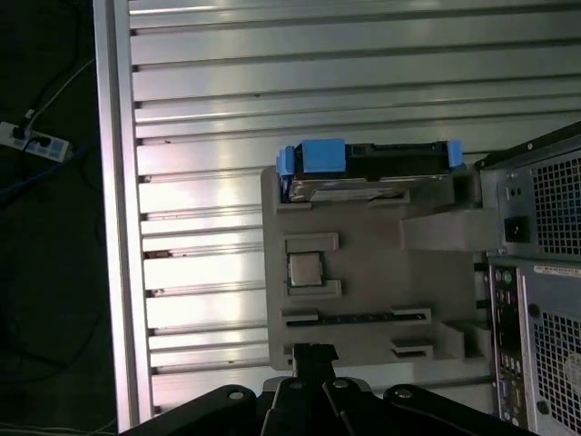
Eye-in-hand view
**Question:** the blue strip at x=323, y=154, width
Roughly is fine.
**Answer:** 1 in.

